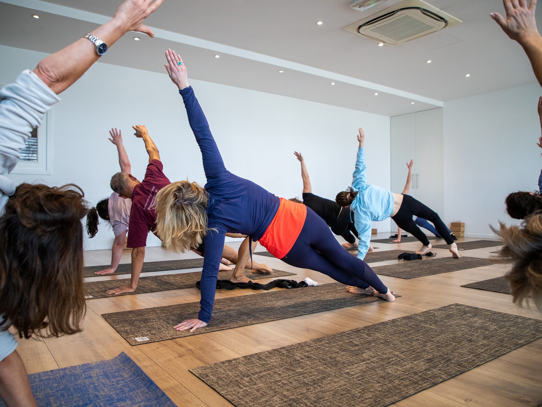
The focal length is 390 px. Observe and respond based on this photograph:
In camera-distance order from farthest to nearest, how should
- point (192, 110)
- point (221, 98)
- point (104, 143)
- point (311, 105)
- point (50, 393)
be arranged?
point (311, 105), point (221, 98), point (104, 143), point (192, 110), point (50, 393)

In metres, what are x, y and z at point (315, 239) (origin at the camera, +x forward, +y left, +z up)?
(2.19, -0.25, -0.20)

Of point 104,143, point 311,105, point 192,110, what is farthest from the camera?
point 311,105

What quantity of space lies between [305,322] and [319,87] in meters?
5.94

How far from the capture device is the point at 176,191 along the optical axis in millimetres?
1925

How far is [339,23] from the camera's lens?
4.94 m

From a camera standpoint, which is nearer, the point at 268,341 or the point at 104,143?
the point at 268,341

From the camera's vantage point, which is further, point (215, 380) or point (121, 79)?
point (121, 79)

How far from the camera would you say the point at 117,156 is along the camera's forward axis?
5928mm

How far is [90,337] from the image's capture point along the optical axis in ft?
6.31

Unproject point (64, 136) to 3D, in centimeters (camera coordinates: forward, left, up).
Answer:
(556, 303, 98)

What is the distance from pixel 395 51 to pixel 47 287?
608 centimetres

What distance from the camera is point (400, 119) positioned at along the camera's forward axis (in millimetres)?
9715

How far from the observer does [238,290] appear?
3.10 meters

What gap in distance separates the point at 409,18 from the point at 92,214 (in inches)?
168

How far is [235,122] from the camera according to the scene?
726 cm

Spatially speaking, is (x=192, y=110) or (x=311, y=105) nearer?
(x=192, y=110)

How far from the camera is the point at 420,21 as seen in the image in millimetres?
4838

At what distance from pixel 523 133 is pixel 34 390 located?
8.70 meters

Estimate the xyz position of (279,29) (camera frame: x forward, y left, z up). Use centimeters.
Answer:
(508, -11, 229)

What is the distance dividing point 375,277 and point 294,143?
5.79 meters

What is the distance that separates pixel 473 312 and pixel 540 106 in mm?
1282

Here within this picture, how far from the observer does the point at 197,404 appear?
1269 mm
